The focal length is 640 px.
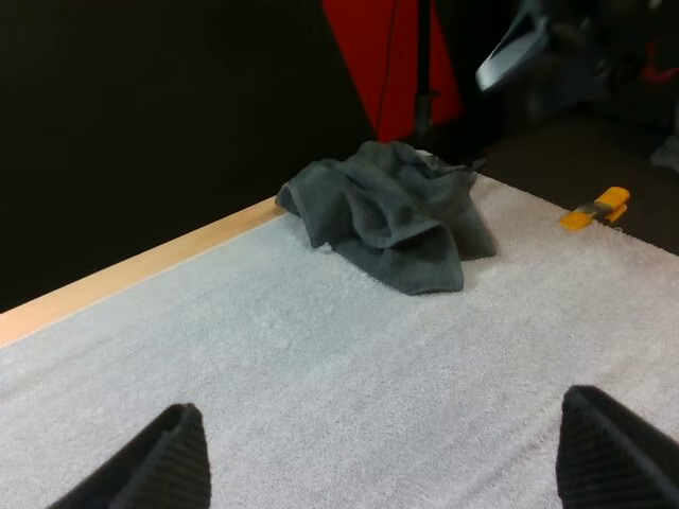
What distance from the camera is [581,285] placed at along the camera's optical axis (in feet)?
2.00

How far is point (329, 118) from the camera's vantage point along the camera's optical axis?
1.49 metres

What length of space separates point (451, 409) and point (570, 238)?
274 mm

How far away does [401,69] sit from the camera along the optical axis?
5.127ft

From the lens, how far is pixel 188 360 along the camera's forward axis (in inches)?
22.42

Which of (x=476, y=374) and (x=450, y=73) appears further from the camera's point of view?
(x=450, y=73)

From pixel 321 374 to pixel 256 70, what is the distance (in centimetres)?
91.5

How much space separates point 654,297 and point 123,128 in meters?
0.93

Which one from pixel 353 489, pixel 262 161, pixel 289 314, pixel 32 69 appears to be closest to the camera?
pixel 353 489

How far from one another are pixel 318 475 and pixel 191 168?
0.94 meters

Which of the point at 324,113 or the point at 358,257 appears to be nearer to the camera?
the point at 358,257

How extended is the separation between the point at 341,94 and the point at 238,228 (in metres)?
0.82

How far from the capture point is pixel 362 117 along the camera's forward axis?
1.56m

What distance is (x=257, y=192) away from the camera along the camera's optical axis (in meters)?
1.42

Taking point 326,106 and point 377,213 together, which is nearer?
point 377,213

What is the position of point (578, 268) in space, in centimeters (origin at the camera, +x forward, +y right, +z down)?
(63.3, 22.0, 0.3)

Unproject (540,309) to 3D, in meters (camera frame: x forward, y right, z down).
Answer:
(0.590, 0.171, 0.039)

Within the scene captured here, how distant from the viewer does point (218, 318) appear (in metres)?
0.61

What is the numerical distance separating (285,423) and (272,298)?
0.549 feet

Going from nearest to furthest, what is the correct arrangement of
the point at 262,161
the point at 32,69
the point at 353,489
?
the point at 353,489 < the point at 32,69 < the point at 262,161

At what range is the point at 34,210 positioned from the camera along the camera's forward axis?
1.10 m

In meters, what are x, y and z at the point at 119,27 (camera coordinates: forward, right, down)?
(1.081, -0.387, -0.397)

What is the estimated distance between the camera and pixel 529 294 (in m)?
0.61
